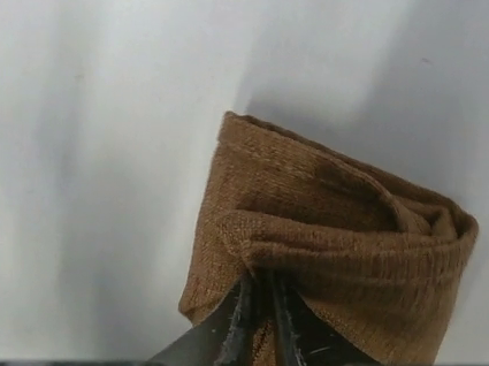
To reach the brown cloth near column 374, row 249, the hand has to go right.
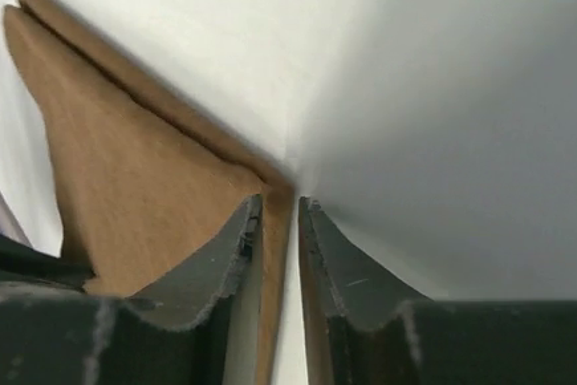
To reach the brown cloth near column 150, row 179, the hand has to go left.
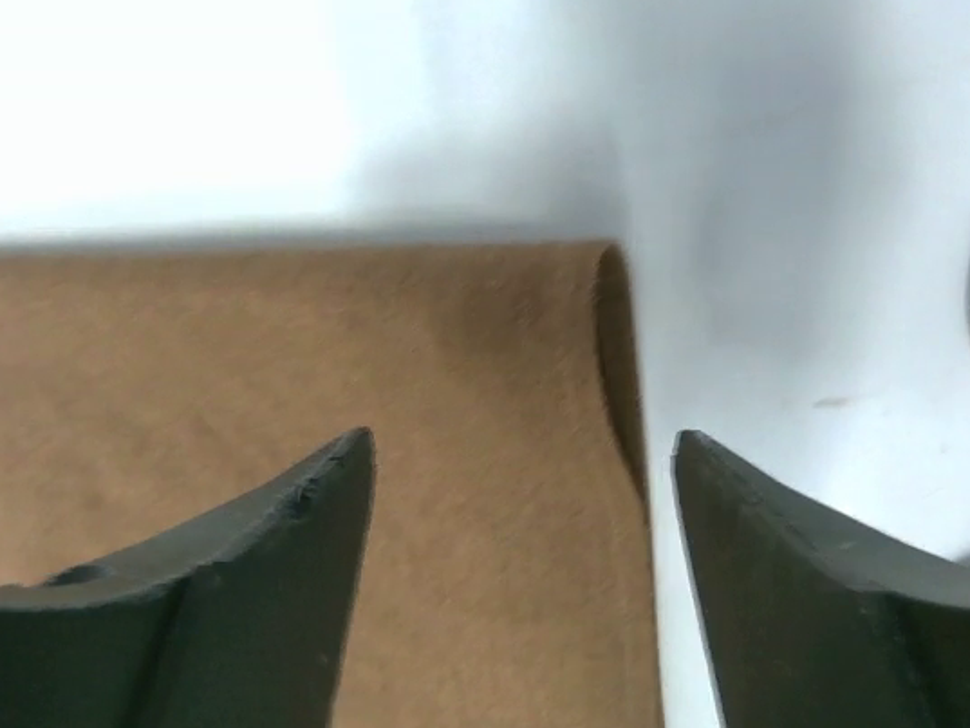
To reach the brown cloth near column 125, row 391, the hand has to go left.
